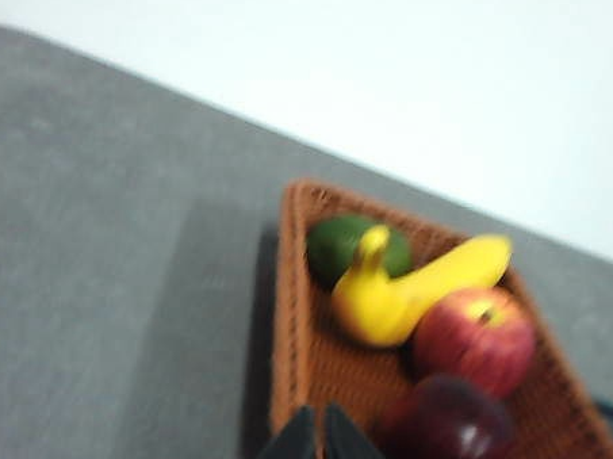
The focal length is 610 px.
(1) In the camera image, which way should you not move to go from the red apple toward the green fruit located at 344,243, right or left?
[A] left
[B] right
Solution: B
(2) If every pixel's x is replaced by image width minus x, does the red apple then sit to the right or left of the green fruit located at 344,243?
[A] left
[B] right
Solution: A
(3) Trimming the picture strip by strip from its top, does the yellow banana survive longer than the plum?
[A] yes
[B] no
Solution: B
(4) A rangefinder aimed at the plum accidentally measured the green fruit located at 344,243 instead. Is the resulting reading for the plum too high or too low?
[A] too low
[B] too high
Solution: B
(5) Scanning the image from right to left, would you reach the plum after or before the gripper?
[A] before
[B] after
Solution: A
